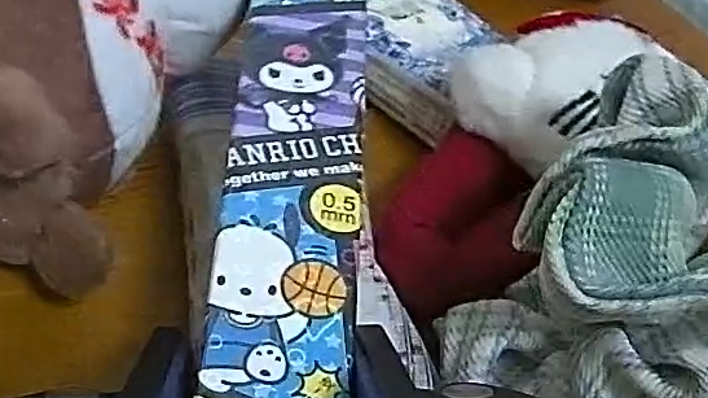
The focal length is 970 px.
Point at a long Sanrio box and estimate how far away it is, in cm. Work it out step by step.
Pixel: (282, 257)
Edges: (210, 264), (355, 277)
Apparent span = sqrt((355 - 210)^2 + (277 - 264)^2) = 146 px
Real span ≈ 2.1 cm
Distance = focal length * real span / apparent span = 970 * 2.1 / 146 = 14.0 cm
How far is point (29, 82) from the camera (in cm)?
15.5
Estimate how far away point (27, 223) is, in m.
0.164
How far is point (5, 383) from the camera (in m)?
0.160
